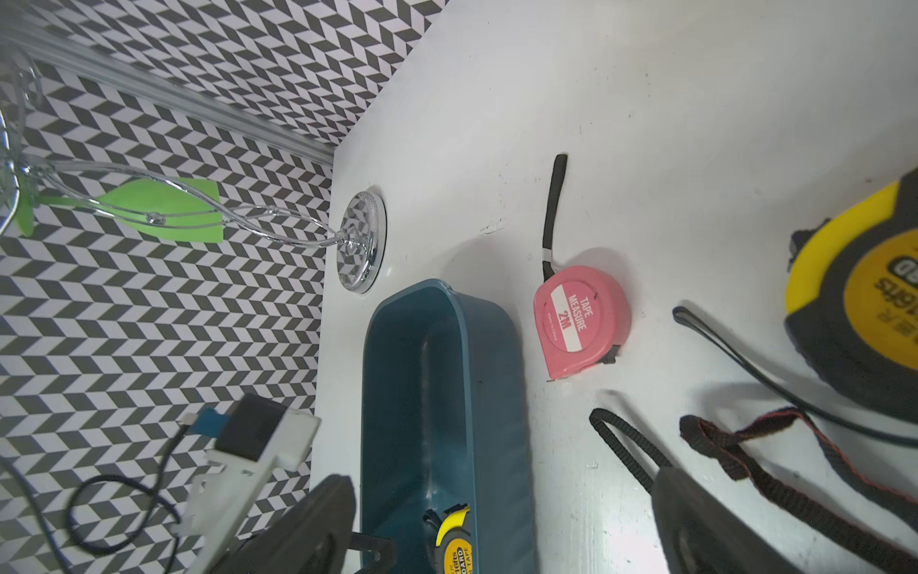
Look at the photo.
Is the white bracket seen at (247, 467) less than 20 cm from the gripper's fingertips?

yes

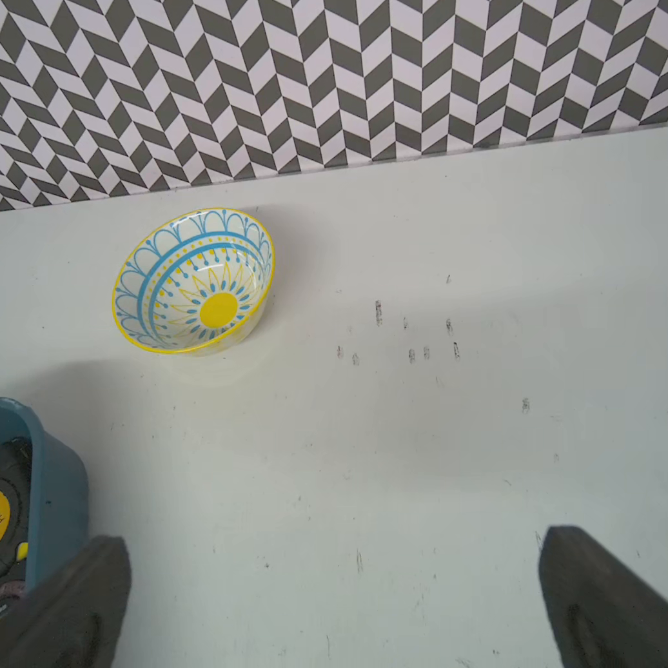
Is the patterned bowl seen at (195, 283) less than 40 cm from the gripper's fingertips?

yes

